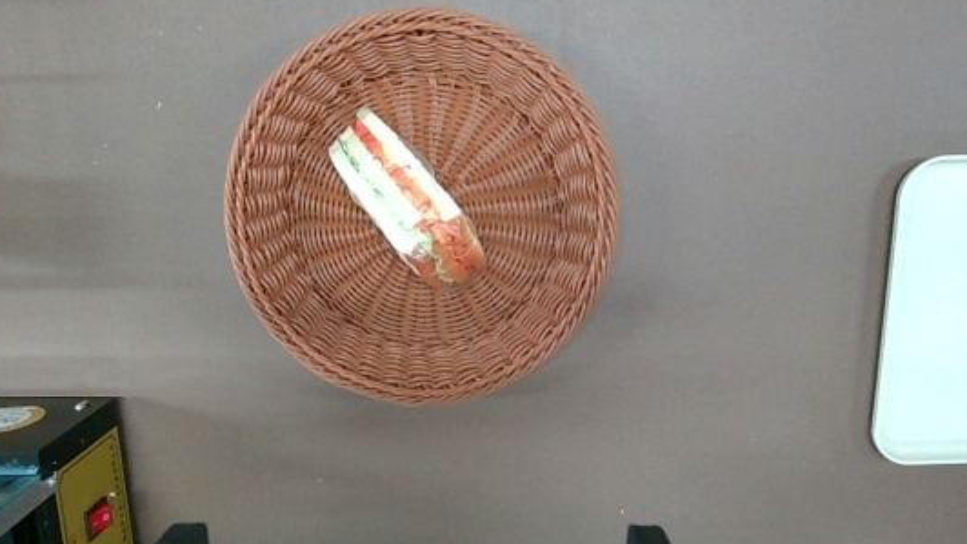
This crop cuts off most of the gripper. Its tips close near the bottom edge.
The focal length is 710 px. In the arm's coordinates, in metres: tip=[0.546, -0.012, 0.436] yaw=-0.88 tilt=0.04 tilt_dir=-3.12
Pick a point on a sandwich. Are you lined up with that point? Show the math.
Sandwich: at (402, 199)
Going straight down, the gripper lands at: (470, 270)
Gap right in the picture ≈ -0.042 m
Gap up in the picture ≈ 0.063 m
Picture right, in the arm's axes = (cos(yaw), sin(yaw)) = (cos(-0.88), sin(-0.88)) = (0.637, -0.771)
Picture up, in the arm's axes = (-sin(yaw), cos(yaw)) = (0.771, 0.637)
Move = gap right * picture right + gap up * picture up = -0.042 * (0.637, -0.771) + 0.063 * (0.771, 0.637) = (0.022, 0.073) m
New position = tip + move = (0.546, -0.012) + (0.022, 0.073) = (0.568, 0.061) m
Distance to move = sqrt(0.022^2 + 0.073^2) = 0.076 m
Lined up (within 0.02 m)? 0.076 >= 0.02, so no
